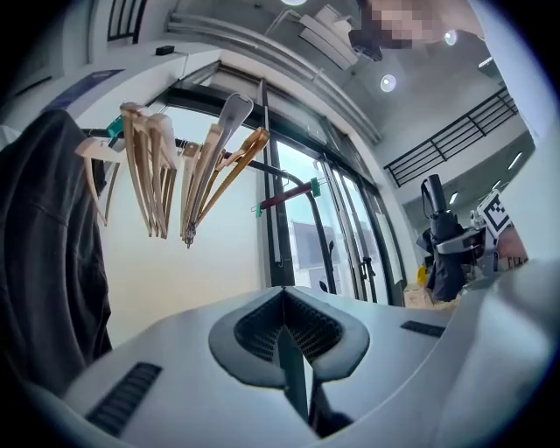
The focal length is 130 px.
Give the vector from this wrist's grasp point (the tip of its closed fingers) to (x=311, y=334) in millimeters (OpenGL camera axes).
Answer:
(12, -21, 40)

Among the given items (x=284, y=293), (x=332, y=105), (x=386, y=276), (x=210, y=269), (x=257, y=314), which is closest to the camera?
(x=257, y=314)

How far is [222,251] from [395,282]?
2268 millimetres

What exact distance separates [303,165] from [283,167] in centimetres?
28.3

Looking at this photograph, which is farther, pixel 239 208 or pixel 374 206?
pixel 374 206

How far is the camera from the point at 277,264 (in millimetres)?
574

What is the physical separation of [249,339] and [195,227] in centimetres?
28.0

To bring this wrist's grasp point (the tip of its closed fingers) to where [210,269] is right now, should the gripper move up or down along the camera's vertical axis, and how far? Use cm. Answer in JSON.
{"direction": "down", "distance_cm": 15.1}

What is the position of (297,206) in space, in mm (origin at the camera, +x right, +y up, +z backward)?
(116, 115, -908)

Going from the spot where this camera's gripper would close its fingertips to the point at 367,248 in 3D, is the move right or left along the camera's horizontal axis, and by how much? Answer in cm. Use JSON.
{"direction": "right", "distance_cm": 78.4}

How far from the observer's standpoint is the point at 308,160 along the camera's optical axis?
129.6 centimetres

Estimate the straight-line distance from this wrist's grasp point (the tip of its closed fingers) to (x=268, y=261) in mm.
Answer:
491

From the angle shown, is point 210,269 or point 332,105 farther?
point 332,105

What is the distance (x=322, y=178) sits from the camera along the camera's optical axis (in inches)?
49.88

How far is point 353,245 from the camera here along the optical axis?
1.04m

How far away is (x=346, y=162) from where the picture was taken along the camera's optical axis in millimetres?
1690

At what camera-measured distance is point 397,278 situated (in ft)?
5.05

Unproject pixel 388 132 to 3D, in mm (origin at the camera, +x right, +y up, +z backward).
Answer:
(3448, 2888, -3023)

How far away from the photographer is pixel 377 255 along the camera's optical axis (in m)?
1.33

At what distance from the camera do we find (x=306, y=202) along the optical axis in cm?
97.9

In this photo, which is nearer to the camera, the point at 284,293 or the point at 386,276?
the point at 284,293

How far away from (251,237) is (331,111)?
142.92 inches

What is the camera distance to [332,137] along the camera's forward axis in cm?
238.7

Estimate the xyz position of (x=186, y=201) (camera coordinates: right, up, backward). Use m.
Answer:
(-0.174, 0.039, -0.214)

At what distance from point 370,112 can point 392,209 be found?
3988 mm

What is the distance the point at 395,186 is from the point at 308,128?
3.10 m

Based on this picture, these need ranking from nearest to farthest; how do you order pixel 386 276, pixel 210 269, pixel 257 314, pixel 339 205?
pixel 257 314 < pixel 210 269 < pixel 339 205 < pixel 386 276
